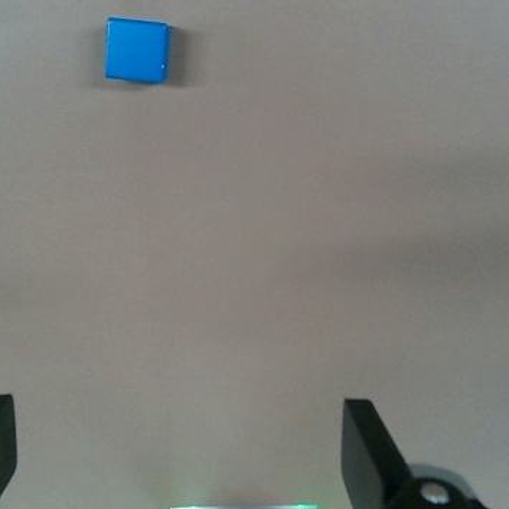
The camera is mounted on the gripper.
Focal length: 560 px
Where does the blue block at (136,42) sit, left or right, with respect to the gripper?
Left!
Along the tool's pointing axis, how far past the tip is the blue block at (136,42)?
It's 31.8 cm.
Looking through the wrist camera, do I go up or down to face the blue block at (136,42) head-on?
Move up in the image.
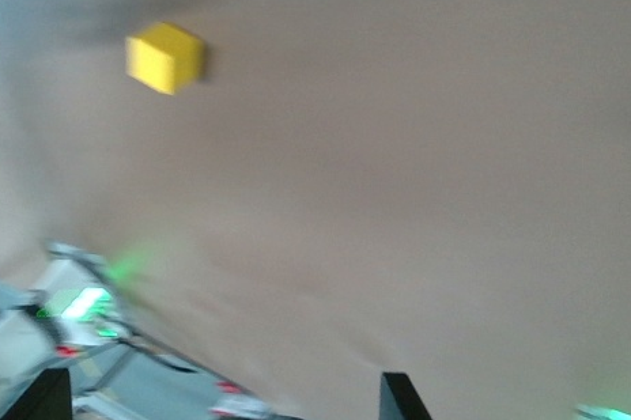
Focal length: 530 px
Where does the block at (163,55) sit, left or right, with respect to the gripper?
Left!
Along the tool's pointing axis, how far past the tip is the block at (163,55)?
It's 36.7 cm.
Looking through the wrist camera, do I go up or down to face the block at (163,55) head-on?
Move up in the image.
